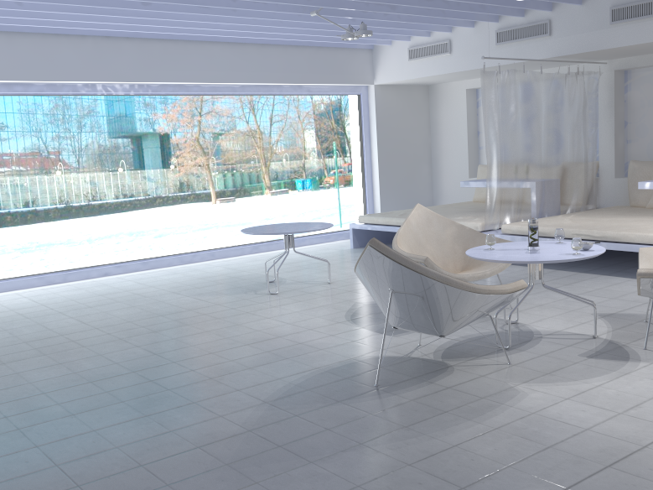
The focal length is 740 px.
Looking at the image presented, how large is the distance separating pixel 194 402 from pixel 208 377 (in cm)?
41

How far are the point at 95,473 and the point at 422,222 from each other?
10.7 feet

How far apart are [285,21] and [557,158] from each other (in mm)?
3160

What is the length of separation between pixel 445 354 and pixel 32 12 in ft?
15.6

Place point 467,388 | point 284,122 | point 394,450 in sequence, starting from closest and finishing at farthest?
point 394,450, point 467,388, point 284,122

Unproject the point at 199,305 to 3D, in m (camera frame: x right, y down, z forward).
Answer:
(-1.04, 0.50, 6.11)

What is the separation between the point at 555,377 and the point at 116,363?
2560 millimetres

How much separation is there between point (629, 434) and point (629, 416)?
0.20 m

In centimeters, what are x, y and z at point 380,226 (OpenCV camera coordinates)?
(61, -21, 848)

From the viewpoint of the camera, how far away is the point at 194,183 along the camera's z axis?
406 inches

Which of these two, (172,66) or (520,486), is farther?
(172,66)

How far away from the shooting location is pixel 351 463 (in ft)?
9.42

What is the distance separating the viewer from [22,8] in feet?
20.2

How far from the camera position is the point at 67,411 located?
372 cm

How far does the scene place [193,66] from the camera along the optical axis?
825cm

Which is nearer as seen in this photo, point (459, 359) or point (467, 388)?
point (467, 388)

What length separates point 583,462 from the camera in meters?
2.73

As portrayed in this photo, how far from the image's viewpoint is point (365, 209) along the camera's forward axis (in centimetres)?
1008

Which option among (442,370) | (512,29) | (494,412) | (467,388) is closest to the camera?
(494,412)

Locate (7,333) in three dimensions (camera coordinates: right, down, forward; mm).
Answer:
(-2330, 649, 5542)

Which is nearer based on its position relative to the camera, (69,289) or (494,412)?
(494,412)

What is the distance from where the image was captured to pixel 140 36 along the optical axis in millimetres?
7848

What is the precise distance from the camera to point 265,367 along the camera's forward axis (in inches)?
167
